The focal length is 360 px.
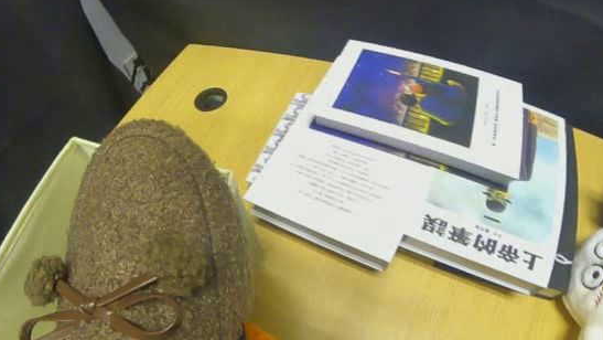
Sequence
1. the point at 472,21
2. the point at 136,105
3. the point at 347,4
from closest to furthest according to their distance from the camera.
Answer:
the point at 472,21
the point at 347,4
the point at 136,105

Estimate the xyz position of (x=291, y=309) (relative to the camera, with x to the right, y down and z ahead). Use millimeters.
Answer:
(-6, 170, 362)

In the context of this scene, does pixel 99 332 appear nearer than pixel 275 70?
Yes

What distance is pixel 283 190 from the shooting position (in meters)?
0.370

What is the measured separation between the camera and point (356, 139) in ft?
1.311

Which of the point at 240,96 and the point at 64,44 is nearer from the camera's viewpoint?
the point at 240,96

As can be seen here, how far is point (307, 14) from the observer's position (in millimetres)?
573

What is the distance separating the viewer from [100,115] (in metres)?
0.839

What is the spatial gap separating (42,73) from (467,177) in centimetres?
84.6

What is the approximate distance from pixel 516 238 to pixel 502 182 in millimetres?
69

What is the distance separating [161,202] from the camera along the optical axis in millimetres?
126

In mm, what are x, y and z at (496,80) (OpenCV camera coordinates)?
(254, -131, 403)

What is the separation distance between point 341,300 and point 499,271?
0.170m

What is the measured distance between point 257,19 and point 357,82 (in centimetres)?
31.5

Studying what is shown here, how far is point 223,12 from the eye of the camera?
2.046 feet

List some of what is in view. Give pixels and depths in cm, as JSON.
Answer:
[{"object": "open cream storage box", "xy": [10, 294], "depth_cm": 25.0}, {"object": "brown fleece shoe", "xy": [153, 259], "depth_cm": 11.1}]

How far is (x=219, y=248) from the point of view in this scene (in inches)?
4.99

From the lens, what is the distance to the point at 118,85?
2.815 ft
